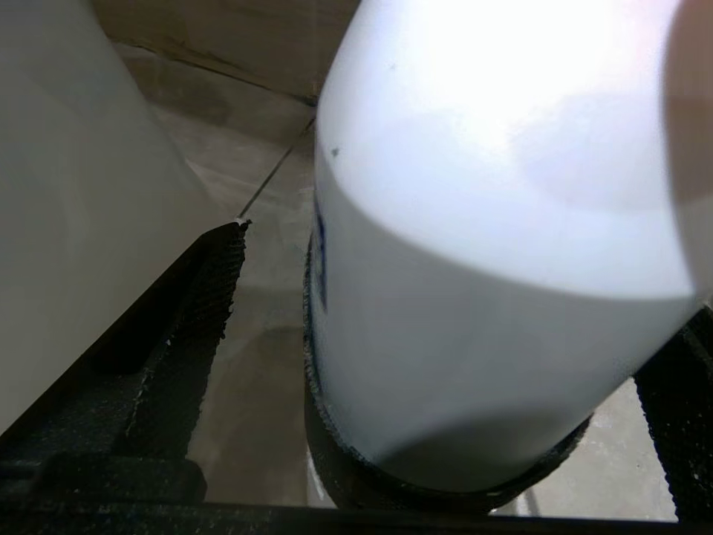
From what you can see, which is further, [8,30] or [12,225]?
[12,225]

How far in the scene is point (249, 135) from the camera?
1.247ft

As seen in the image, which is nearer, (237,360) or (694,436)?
(694,436)

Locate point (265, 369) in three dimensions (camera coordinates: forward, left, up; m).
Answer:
(0.269, 0.051, -0.057)

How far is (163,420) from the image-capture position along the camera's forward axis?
0.08 meters

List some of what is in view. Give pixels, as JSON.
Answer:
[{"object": "cleaner", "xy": [494, 260]}]

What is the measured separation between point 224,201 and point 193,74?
0.497 feet

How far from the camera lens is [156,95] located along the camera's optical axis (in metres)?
0.40

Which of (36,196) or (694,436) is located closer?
(694,436)

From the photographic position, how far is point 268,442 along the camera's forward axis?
9.72 inches

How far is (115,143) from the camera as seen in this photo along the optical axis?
0.17m

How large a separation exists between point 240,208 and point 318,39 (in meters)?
0.14

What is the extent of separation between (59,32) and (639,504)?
1.045 ft

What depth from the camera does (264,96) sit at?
408 millimetres

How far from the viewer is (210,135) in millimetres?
376

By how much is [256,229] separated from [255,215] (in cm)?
1.3

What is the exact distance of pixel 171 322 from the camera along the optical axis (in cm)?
9.0

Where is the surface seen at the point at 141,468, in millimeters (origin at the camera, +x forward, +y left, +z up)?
(62, 27, -26)
